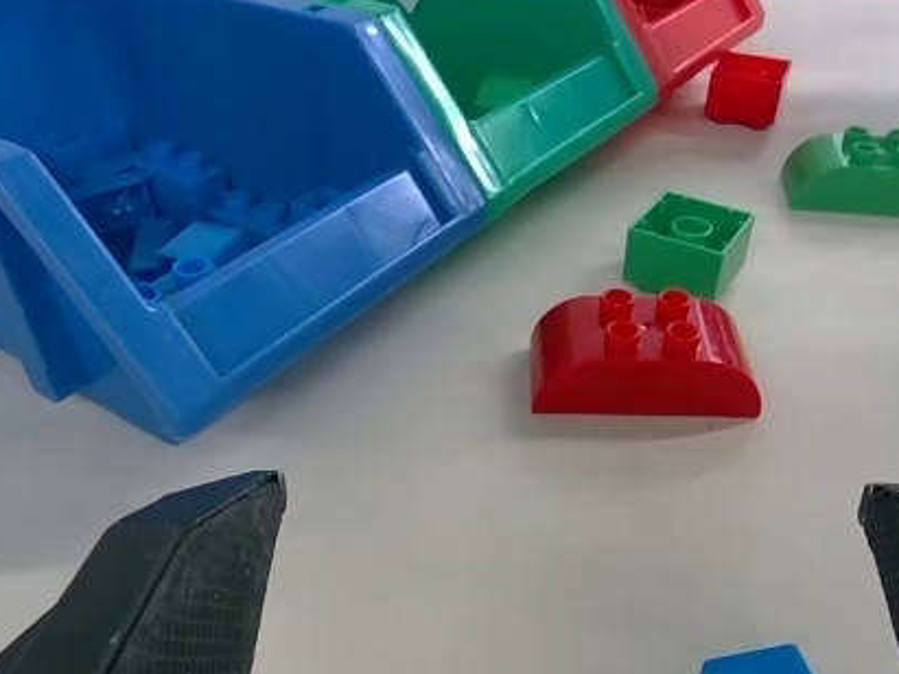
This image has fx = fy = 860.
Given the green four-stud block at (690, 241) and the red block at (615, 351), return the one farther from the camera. The farther one is the green four-stud block.
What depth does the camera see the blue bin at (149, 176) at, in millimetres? I'd say 296 millimetres.
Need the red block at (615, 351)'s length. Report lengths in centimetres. 5.8 centimetres end to end.
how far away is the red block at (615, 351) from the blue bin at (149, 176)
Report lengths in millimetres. Best guess: 181 millimetres.
